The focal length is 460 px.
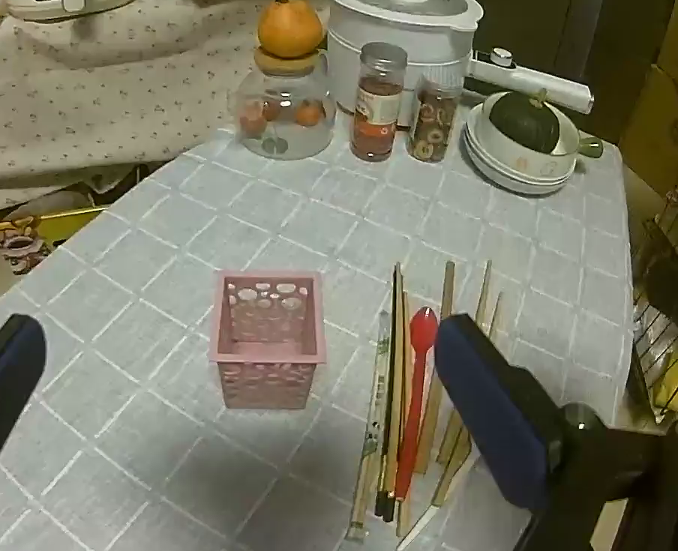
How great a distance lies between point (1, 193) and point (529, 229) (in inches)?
31.63

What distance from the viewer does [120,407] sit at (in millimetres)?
350

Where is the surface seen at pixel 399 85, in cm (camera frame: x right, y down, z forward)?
(7.9, -22.3, 51.9)

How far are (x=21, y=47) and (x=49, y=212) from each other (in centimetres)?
27.2

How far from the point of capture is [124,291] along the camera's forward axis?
1.382ft

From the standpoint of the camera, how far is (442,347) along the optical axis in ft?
0.39

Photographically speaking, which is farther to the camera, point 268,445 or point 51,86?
point 51,86

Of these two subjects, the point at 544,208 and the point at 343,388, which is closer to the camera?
the point at 343,388

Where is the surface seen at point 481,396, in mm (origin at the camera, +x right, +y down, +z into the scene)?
(32, 28, 98)

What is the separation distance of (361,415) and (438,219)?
0.853 ft

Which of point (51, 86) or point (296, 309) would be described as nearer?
point (296, 309)

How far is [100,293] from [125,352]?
7.6 centimetres

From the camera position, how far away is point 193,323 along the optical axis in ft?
1.36

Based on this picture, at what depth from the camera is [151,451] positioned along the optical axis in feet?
1.09

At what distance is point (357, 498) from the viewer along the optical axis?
332mm

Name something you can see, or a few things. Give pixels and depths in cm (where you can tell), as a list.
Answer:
- grey checked tablecloth [184, 543]: 29.3 cm
- pink perforated utensil holder [268, 349]

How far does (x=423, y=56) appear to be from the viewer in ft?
1.77

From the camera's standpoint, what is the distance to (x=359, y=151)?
23.22 inches
